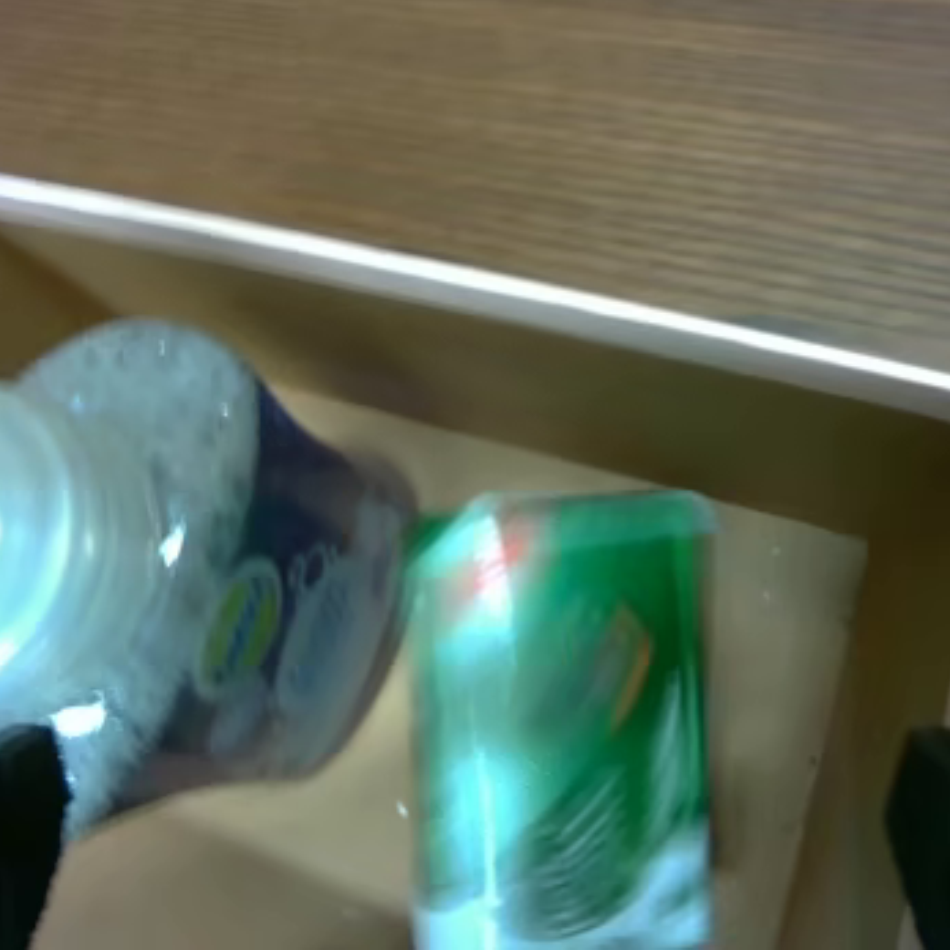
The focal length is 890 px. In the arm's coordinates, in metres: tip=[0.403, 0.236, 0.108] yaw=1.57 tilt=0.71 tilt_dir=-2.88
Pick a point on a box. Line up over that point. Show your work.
Box: at (524, 384)
Spot straight below the gripper: (554, 739)
Offset right in the image ~ -0.001 m
Offset up in the image ~ 0.064 m
Image right, in the arm's axes = (cos(yaw), sin(yaw)) = (cos(1.57), sin(1.57)) = (0.001, 1.000)
Image up, in the arm's axes = (-sin(yaw), cos(yaw)) = (-1.000, 0.001)
Move = offset right * image right + offset up * image up = -0.001 * (0.001, 1.000) + 0.064 * (-1.000, 0.001) = (-0.064, -0.001) m
New position = tip + move = (0.403, 0.236) + (-0.064, -0.001) = (0.339, 0.235) m
Length of the move = sqrt((-0.064)**2 + (-0.001)**2) = 0.064 m
Lined up before moving (within 0.02 m)? 0.064 >= 0.02, so no
